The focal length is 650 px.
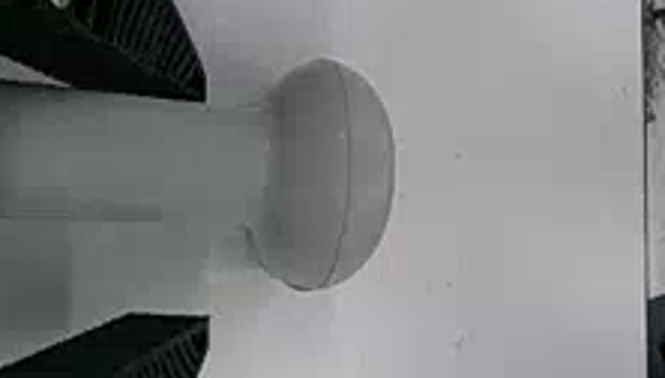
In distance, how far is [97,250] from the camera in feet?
0.671

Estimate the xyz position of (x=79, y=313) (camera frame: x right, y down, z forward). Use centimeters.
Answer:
(-7.4, 3.7, 20.2)

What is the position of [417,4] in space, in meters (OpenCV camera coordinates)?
(0.039, -0.083, 0.292)

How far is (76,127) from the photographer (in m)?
0.161

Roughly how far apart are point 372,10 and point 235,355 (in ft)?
0.488

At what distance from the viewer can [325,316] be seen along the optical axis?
0.257 m

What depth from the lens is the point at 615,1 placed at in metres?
0.415

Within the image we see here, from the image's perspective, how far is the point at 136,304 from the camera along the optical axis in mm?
212

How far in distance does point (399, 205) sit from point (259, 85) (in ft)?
0.270

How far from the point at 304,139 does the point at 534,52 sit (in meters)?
0.219

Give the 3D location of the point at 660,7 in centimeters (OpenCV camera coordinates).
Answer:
(116.3, -64.9, 218.8)

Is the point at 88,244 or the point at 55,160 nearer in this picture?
the point at 55,160

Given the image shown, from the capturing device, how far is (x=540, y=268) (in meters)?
0.353

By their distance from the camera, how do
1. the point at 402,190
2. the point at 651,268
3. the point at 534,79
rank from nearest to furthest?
1. the point at 402,190
2. the point at 534,79
3. the point at 651,268

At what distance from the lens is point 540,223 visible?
1.161 feet

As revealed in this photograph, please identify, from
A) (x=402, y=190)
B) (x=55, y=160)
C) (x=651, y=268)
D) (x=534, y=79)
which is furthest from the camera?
(x=651, y=268)

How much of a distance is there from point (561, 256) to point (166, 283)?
24.0cm

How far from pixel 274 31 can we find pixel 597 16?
0.250 meters

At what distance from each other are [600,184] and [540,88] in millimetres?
88

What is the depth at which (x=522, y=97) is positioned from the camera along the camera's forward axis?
1.127 ft

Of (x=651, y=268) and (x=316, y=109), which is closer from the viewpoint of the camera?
(x=316, y=109)

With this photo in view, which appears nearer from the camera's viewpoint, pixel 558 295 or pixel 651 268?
pixel 558 295

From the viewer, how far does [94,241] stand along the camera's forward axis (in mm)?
204
